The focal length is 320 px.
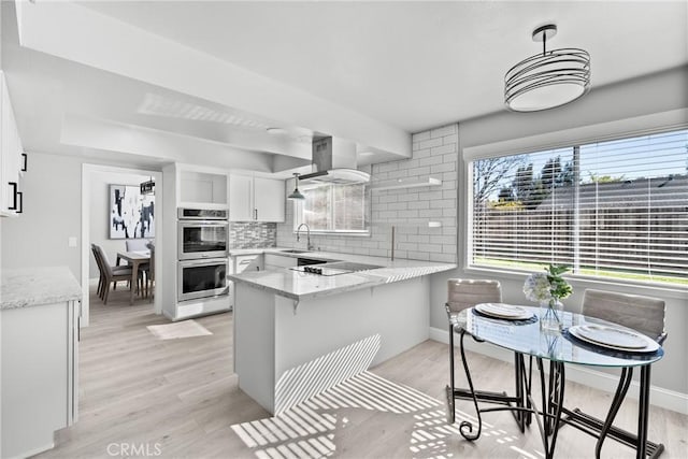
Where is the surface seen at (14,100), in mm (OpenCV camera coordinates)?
(-2235, -875, 2197)

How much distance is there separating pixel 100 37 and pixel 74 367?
6.17 ft

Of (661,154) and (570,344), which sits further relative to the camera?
(661,154)

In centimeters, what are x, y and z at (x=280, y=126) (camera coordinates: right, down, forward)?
(-53, -86, 269)

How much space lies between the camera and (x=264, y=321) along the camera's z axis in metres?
2.29

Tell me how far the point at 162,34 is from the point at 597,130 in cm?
322

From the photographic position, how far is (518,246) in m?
3.16

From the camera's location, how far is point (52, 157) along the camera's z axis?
3.87 meters

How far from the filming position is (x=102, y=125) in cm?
355

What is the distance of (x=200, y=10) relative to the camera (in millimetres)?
1732

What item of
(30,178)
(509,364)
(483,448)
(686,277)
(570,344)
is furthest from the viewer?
(30,178)

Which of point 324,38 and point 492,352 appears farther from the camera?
point 492,352

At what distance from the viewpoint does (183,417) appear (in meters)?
2.18

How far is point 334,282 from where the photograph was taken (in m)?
2.45

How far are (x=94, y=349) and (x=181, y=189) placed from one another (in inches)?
82.3

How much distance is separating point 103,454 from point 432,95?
3.39 meters

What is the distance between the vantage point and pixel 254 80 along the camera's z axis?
7.93 feet

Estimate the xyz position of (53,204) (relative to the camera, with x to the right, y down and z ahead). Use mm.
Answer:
(-3466, -295, 3861)

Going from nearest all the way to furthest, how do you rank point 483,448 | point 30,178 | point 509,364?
point 483,448, point 509,364, point 30,178

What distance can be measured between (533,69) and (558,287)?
1174 millimetres

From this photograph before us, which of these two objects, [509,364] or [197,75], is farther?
[509,364]

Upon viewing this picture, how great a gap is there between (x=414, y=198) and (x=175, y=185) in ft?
10.1

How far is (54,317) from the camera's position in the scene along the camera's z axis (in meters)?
1.85
